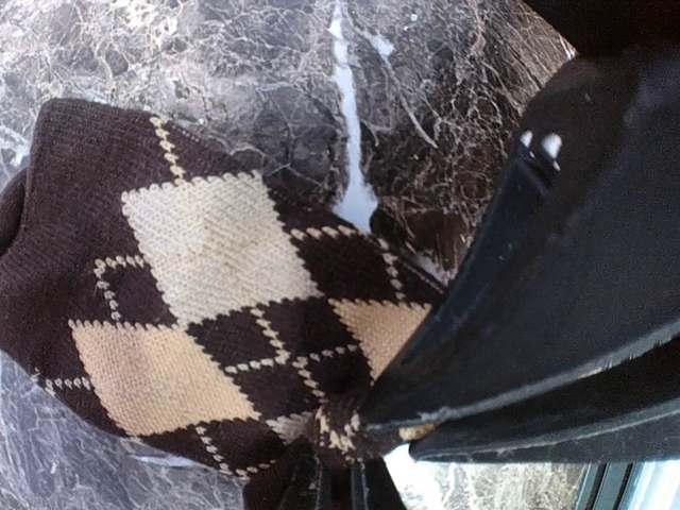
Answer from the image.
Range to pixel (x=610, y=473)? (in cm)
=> 12.4 cm.
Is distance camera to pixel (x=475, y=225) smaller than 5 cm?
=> No.
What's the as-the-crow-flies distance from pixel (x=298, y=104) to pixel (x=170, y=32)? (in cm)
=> 4.9 cm.
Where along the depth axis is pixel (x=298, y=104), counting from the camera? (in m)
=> 0.099 m.
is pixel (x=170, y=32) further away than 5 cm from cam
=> Yes.
